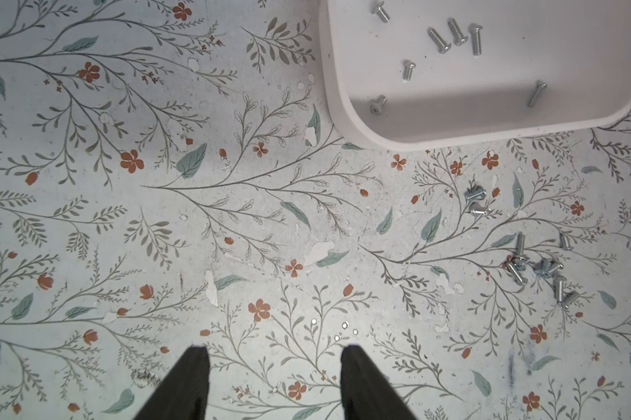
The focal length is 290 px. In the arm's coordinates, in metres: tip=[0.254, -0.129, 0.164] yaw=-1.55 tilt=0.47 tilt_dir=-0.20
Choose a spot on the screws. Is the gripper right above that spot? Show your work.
Screws: at (517, 275)
Going straight down, the gripper lands at: (261, 258)
Offset right in the image ≈ 0.243 m
Offset up in the image ≈ -0.019 m
Image right, in the arm's axes = (cos(yaw), sin(yaw)) = (cos(-1.55), sin(-1.55)) = (0.021, -1.000)
Image up, in the arm's axes = (-sin(yaw), cos(yaw)) = (1.000, 0.021)
Move = offset right × image right + offset up × image up = 0.243 × (0.021, -1.000) + (-0.019) × (1.000, 0.021) = (-0.014, -0.243) m
Goal = tip + move = (0.254, -0.129) + (-0.014, -0.243) = (0.240, -0.372) m
Distance to move = √((-0.014)² + (-0.243)²) = 0.243 m
Lined up (within 0.02 m)? 0.243 ≥ 0.02, so no
